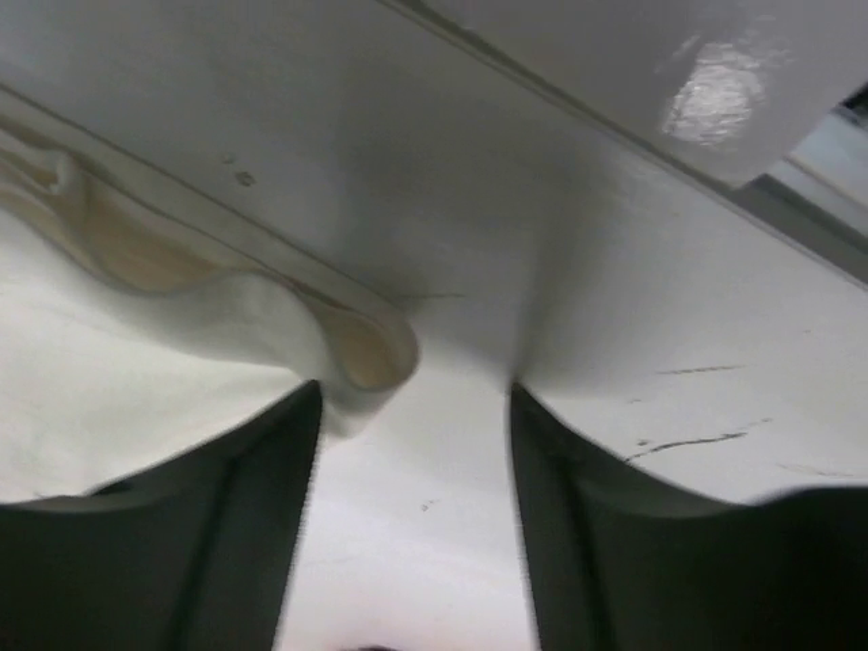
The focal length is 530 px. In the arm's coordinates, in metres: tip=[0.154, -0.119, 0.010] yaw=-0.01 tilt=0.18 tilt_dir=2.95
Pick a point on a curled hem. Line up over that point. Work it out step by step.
Curled hem: pixel (258, 315)
Going straight down, the gripper lands at: (416, 374)
Offset right in the picture ≈ -0.036 m
Offset up in the picture ≈ 0.029 m
Picture right, in the arm's axes = (cos(yaw), sin(yaw)) = (cos(-0.01), sin(-0.01)) = (1.000, -0.010)
Picture up, in the arm's axes = (-sin(yaw), cos(yaw)) = (0.010, 1.000)
Move = offset right × picture right + offset up × picture up = -0.036 × (1.000, -0.010) + 0.029 × (0.010, 1.000) = (-0.036, 0.029) m
Target = tip + move = (0.154, -0.119) + (-0.036, 0.029) = (0.118, -0.090) m
Distance to move = √((-0.036)² + 0.029²) = 0.046 m
Already lined up (within 0.02 m)? 0.046 ≥ 0.02, so no
